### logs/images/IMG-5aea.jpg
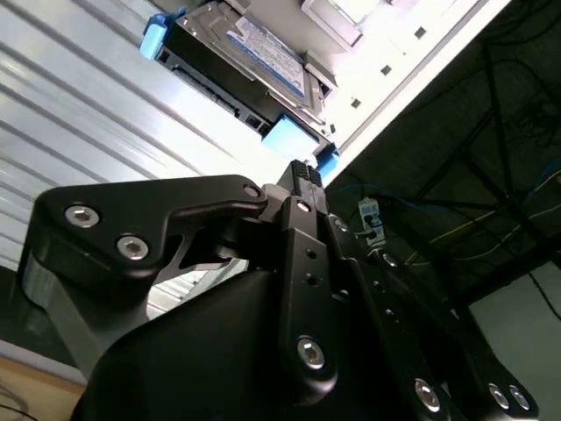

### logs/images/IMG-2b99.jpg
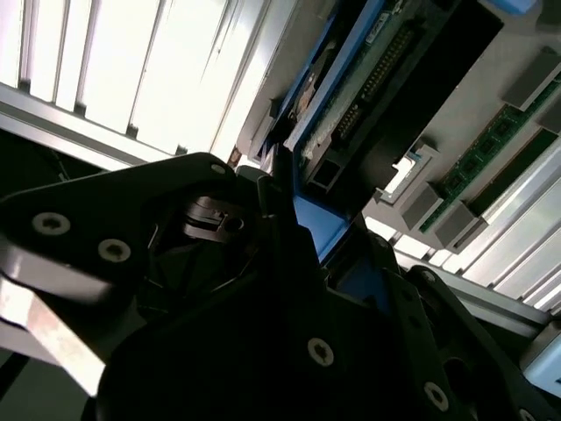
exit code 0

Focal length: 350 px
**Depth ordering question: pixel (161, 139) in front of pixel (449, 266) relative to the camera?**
yes

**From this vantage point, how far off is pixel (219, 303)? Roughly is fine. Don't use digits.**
eight centimetres

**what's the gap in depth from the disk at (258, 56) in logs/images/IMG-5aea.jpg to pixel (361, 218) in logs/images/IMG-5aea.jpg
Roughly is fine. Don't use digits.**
one hundred twenty centimetres

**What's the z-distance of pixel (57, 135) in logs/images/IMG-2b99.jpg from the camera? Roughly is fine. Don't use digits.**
twenty-seven centimetres

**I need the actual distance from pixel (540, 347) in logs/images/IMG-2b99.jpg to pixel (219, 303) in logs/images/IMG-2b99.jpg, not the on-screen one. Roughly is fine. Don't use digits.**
forty-one centimetres

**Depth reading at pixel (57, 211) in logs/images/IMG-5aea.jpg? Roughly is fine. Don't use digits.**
seven centimetres

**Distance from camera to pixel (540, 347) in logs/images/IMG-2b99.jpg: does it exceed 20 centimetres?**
yes

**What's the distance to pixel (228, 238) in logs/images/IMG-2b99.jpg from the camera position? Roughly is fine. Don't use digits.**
eleven centimetres

